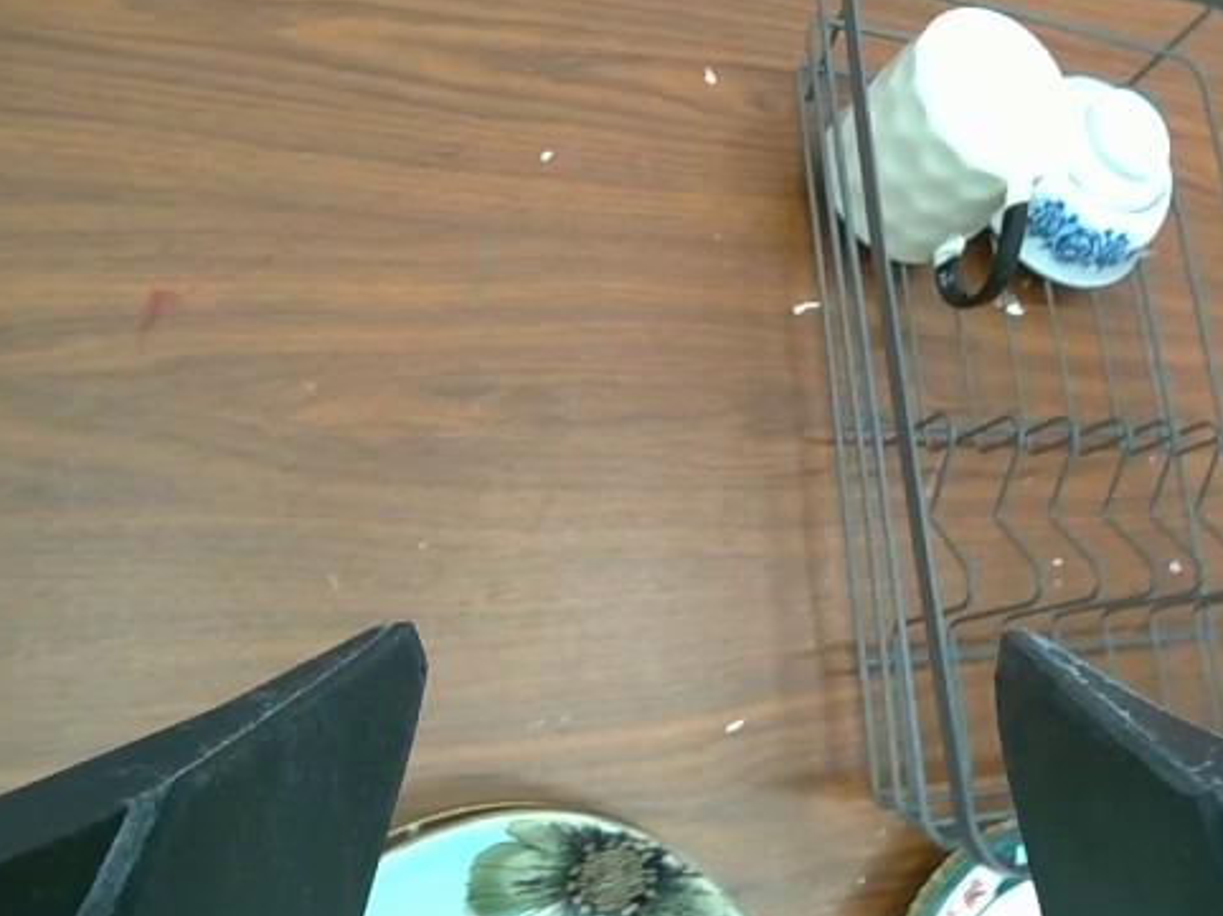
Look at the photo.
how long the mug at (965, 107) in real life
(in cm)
I'd say 11.5 centimetres.
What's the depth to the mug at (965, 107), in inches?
Estimated at 16.5 inches.
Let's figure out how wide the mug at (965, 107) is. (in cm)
Probably around 7.8 centimetres.
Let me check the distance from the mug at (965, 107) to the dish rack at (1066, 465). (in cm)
20.2 centimetres or so.
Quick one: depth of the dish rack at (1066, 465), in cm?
Roughly 53.1 centimetres from the viewpoint.
